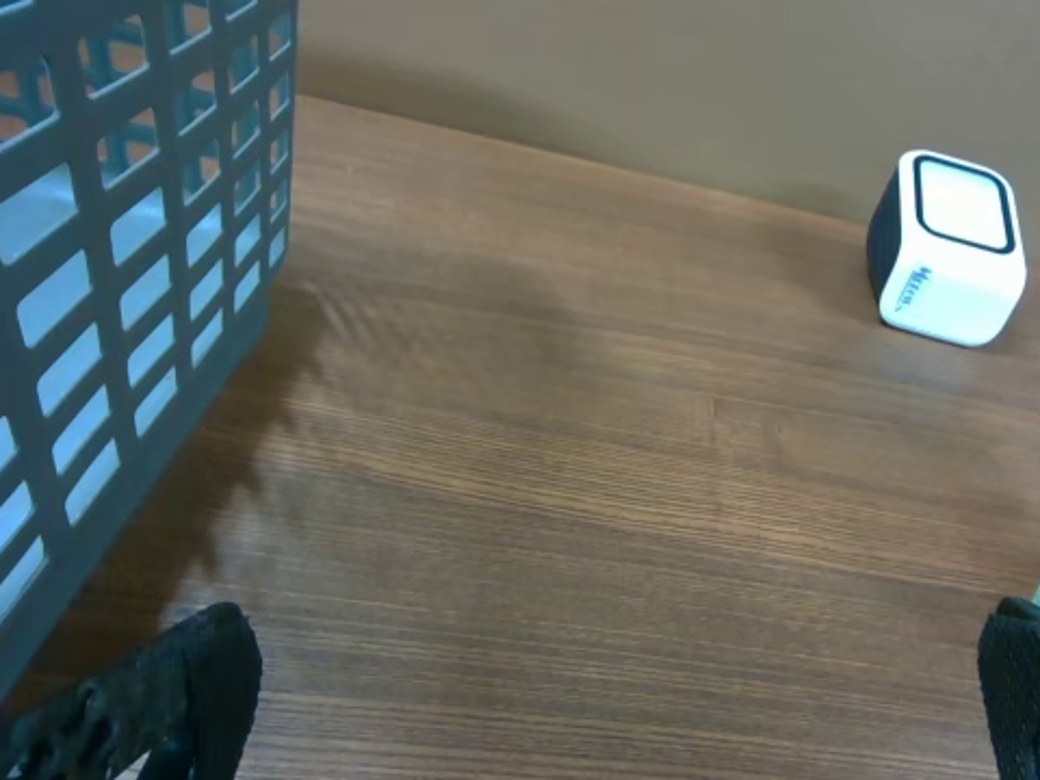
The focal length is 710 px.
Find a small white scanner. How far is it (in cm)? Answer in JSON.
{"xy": [947, 261], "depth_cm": 45.7}
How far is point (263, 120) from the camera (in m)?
0.264
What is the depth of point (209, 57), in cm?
20.7
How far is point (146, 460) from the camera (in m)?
0.238
